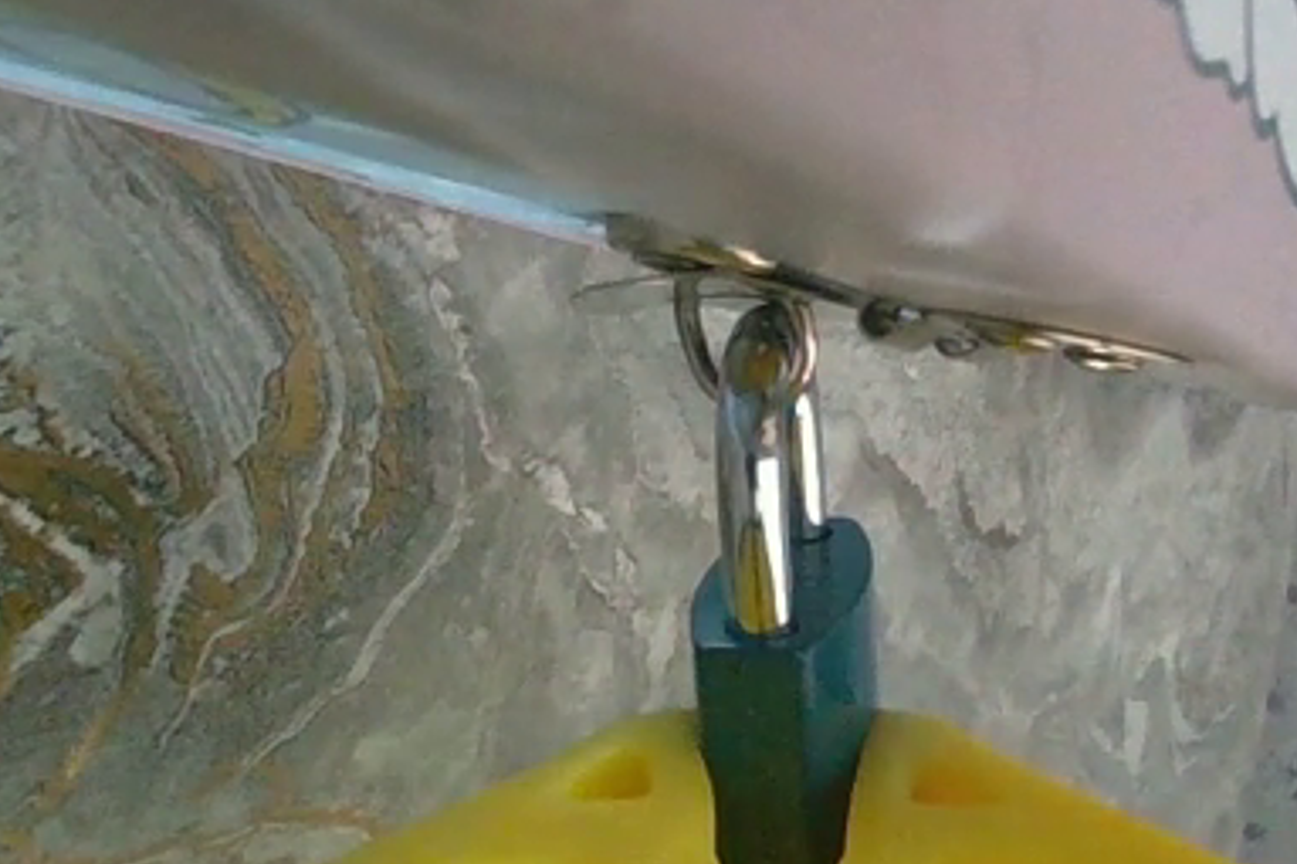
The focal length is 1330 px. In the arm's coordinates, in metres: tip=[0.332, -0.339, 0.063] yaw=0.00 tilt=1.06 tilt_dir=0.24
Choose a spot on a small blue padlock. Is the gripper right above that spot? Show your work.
Small blue padlock: pixel (787, 743)
Spot straight below the gripper: (324, 635)
Gap right in the picture: about -0.011 m (measured parallel to the ground, though from here the point appears right of the landing spot)
Gap up in the picture: about 0.012 m (measured parallel to the ground, though from here the point appears below the landing spot)
Picture right, in the arm's axes = (cos(yaw), sin(yaw)) = (cos(0.00), sin(0.00)) = (1.000, 0.000)
Picture up, in the arm's axes = (-sin(yaw), cos(yaw)) = (0.000, 1.000)
Move = gap right * picture right + gap up * picture up = -0.011 * (1.000, 0.000) + 0.012 * (0.000, 1.000) = (-0.011, 0.012) m
Target = tip + move = (0.332, -0.339) + (-0.011, 0.012) = (0.321, -0.327) m
Length of the move = sqrt((-0.011)^2 + 0.012^2) = 0.016 m
Lined up (within 0.02 m)? 0.016 < 0.02, so yes
